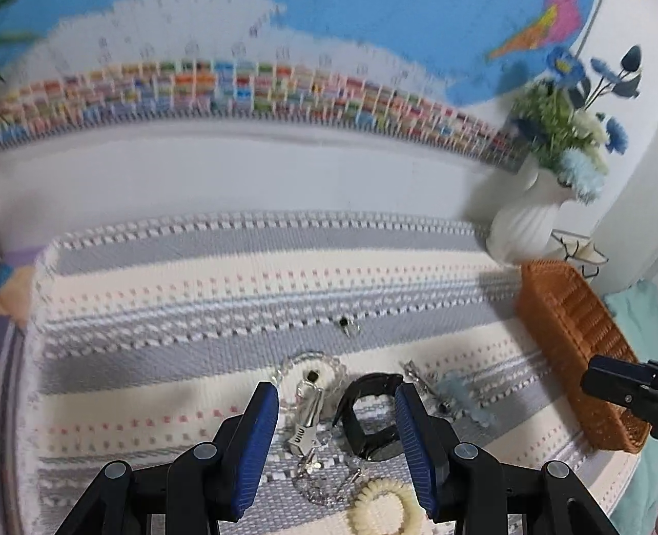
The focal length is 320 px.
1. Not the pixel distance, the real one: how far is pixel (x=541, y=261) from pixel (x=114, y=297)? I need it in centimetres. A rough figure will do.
51 centimetres
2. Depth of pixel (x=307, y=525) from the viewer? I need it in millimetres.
156 millimetres
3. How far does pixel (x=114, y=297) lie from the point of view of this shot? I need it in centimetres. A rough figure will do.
24 centimetres
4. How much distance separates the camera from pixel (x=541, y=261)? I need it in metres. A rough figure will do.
0.37 metres
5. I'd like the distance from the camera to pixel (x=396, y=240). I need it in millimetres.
397 millimetres
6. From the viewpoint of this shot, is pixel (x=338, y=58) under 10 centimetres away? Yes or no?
No
